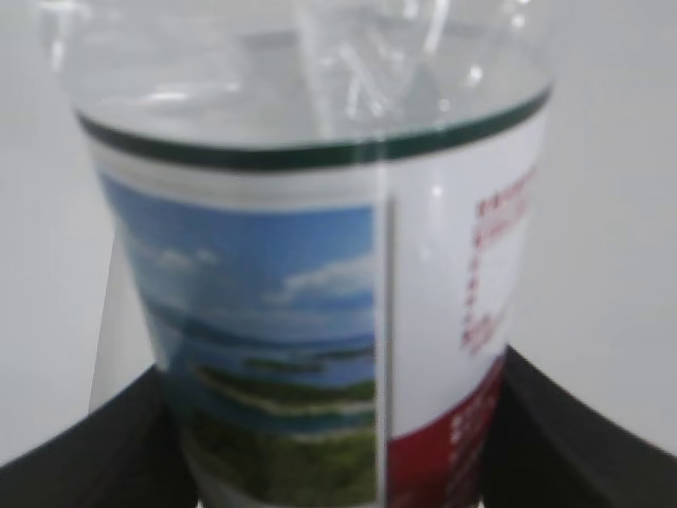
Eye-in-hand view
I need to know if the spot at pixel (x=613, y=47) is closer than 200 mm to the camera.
No
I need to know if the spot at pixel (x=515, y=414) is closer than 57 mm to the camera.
No
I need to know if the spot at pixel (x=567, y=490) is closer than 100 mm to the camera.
Yes
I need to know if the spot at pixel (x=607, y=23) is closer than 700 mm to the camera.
Yes
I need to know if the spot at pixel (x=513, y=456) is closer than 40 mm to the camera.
No
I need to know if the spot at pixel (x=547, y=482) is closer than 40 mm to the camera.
No
